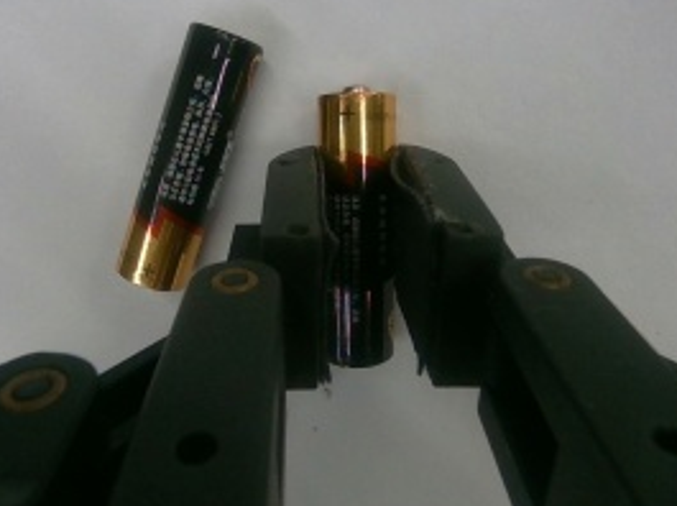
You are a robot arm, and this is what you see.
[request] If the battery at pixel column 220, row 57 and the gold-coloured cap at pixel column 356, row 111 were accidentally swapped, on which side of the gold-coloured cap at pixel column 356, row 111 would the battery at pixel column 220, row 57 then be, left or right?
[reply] right
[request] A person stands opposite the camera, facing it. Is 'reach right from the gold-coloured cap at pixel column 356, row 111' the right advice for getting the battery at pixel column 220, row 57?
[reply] yes
